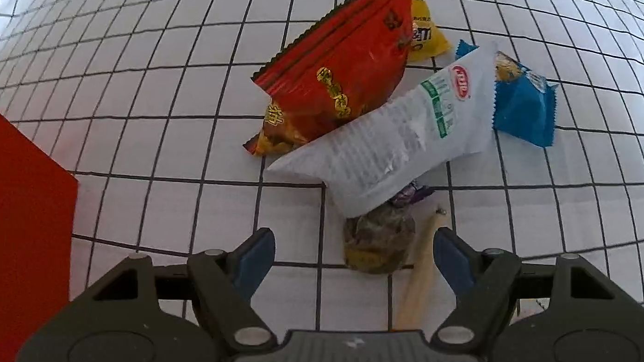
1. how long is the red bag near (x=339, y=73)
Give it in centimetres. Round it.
Approximately 11 cm.
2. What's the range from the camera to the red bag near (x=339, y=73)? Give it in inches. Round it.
Approximately 6 in.
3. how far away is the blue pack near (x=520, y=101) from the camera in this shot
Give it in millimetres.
Approximately 200 mm.
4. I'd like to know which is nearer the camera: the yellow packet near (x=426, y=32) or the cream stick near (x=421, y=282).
The cream stick.
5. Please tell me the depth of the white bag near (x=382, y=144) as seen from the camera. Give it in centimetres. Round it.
Approximately 16 cm.
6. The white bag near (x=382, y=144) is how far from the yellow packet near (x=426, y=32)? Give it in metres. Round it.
Approximately 0.12 m.
